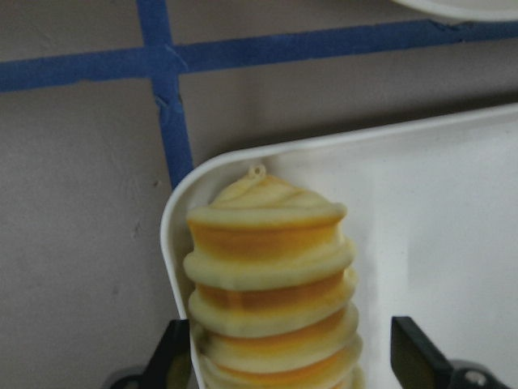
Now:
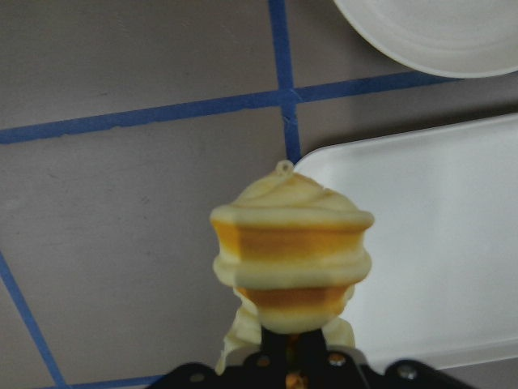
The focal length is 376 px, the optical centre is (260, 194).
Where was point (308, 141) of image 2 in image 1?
[205, 143]
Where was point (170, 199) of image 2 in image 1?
out of view
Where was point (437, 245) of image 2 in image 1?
[422, 314]
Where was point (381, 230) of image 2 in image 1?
hidden
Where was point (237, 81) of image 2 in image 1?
[64, 27]
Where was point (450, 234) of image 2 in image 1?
[441, 297]
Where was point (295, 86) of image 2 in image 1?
[174, 41]
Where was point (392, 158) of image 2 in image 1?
[348, 174]
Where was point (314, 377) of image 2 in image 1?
on the gripper
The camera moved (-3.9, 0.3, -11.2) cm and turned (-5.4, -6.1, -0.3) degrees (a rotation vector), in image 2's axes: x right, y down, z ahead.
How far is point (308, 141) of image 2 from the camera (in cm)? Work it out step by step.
Match in image 1: (205, 143)
Lens distortion: small
Corrected for the turn = (205, 143) rotated by (5.4, 6.1, 0.3) degrees = (245, 107)
Shift in x = 245 - 308 = -63 px
Pixels from centre = 245 - 260 = -15 px
Depth = (focal length * move right - pixels from centre * move ahead) / shift = (376 * (-3.9) - (-15) * (-11.2)) / (-63) = (-1466.4 - 168) / (-63) = -1634.4 / (-63) = 25.9 cm
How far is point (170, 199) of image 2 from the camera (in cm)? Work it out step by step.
Match in image 1: out of view, so can't triangulate
Depth: about 27.5 cm
